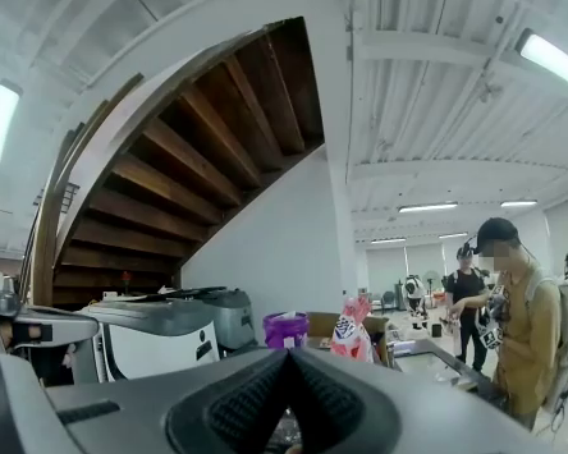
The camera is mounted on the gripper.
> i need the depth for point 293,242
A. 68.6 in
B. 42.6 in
A
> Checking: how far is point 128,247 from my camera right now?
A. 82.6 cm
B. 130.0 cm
B
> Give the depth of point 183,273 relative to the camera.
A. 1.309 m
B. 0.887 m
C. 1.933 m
C
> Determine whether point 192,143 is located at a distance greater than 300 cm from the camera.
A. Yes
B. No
B
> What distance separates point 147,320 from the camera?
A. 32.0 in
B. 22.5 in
B
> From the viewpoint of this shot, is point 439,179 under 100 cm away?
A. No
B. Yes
A
